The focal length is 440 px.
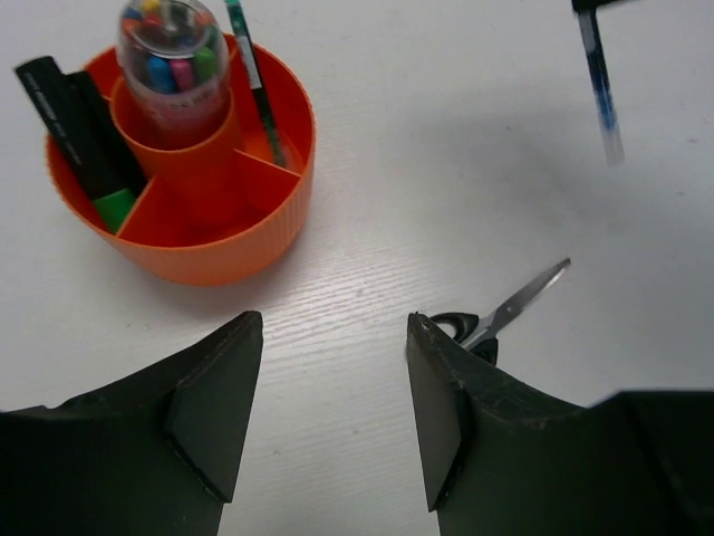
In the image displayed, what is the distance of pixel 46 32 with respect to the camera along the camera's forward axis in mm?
374

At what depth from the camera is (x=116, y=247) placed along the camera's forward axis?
23.9 cm

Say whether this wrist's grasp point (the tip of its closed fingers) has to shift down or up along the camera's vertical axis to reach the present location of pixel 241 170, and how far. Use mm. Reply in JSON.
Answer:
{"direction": "up", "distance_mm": 78}

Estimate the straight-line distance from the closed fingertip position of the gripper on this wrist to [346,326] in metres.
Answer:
0.171

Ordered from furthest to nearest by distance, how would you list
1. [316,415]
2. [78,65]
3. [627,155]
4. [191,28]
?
1. [627,155]
2. [78,65]
3. [316,415]
4. [191,28]

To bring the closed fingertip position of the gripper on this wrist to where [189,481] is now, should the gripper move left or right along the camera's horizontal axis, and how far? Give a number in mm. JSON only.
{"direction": "left", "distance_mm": 25}

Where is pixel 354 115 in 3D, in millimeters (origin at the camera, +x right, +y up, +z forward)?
(5, 135, 376)

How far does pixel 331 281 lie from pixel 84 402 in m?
0.258

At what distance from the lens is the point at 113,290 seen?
0.311 m

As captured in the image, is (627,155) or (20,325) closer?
(20,325)

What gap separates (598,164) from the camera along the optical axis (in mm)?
385

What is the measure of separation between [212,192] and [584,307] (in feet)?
0.945

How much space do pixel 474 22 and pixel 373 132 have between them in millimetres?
168

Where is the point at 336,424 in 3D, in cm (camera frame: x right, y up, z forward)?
(-0.8, -10.4, 29.8)

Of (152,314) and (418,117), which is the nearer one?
(152,314)

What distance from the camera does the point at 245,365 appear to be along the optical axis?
128 millimetres

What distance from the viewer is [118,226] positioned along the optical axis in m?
0.256

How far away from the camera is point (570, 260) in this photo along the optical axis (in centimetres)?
35.1

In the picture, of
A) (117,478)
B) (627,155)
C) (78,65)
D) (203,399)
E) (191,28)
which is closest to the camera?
(117,478)

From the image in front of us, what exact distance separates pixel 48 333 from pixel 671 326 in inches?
18.30

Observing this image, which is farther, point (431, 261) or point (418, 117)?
point (418, 117)

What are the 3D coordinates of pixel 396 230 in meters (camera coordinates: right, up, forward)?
(0.038, 0.033, 0.346)

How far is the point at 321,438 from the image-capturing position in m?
0.294

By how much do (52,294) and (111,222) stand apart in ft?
0.321

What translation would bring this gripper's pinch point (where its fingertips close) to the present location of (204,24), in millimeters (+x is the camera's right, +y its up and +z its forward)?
(-60, 129, 47)

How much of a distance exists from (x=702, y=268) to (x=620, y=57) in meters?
0.220

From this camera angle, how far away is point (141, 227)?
0.241m
